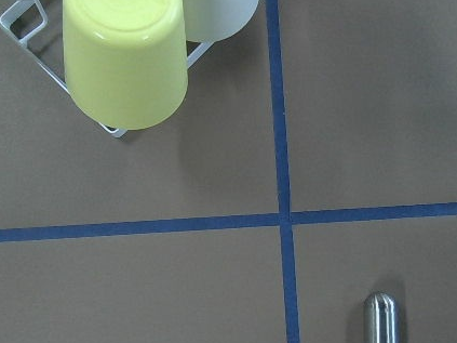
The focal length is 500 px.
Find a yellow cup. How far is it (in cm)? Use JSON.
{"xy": [123, 25], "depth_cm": 24.1}
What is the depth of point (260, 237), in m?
0.390
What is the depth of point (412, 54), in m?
0.402
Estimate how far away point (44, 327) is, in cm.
38.5
